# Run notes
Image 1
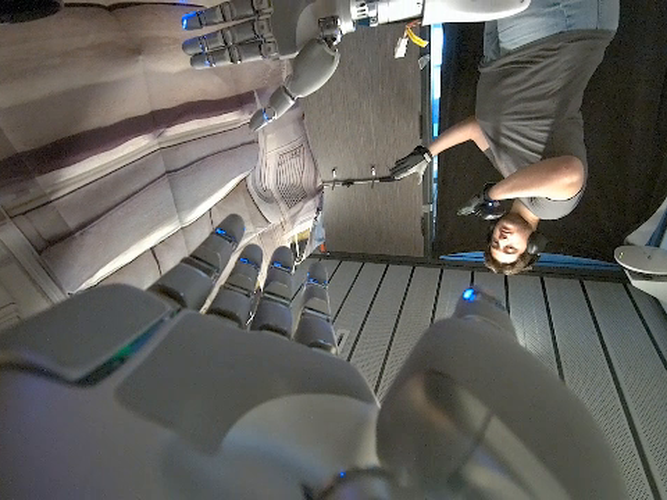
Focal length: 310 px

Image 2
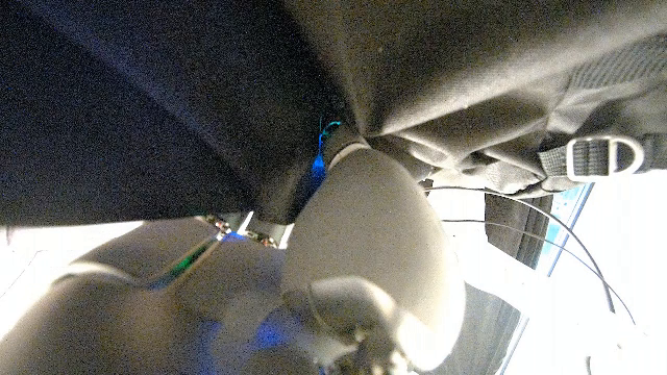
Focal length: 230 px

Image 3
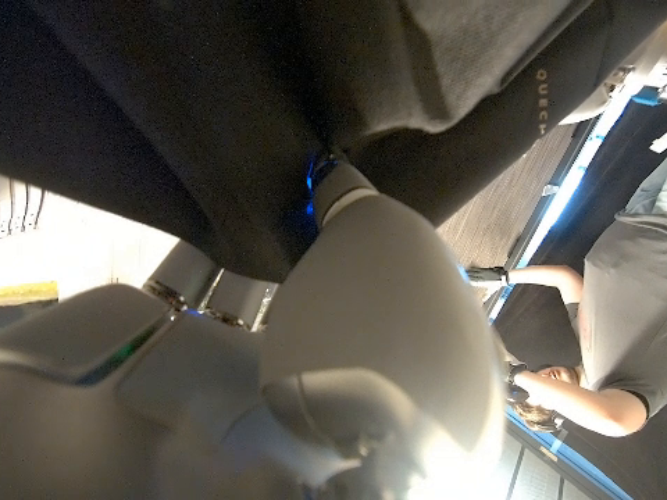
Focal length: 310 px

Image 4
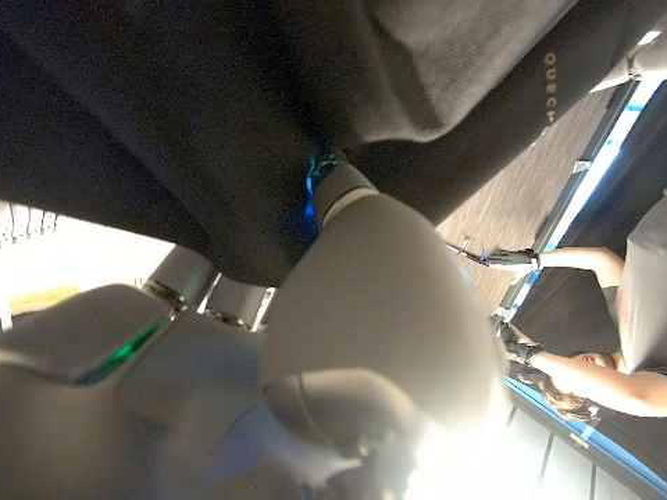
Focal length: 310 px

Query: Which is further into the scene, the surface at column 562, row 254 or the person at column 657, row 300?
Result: surface at column 562, row 254
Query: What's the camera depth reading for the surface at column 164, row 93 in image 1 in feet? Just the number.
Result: 2.0
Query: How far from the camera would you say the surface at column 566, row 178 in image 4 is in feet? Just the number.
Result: 6.1
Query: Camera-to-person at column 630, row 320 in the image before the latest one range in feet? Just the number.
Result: 3.6
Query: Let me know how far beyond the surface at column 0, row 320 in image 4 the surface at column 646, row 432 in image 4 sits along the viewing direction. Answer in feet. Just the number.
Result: 4.1
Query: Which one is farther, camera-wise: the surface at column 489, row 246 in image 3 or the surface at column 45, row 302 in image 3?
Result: surface at column 489, row 246 in image 3
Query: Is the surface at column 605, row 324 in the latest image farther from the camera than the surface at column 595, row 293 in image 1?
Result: No
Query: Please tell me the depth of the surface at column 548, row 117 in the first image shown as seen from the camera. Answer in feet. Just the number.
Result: 3.8
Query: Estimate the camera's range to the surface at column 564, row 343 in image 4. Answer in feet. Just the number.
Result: 6.3
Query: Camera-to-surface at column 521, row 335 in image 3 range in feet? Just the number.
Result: 6.6
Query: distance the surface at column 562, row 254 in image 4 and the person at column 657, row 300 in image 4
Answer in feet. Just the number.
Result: 1.9
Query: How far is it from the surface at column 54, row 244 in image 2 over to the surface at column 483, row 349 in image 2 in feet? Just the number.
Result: 8.0
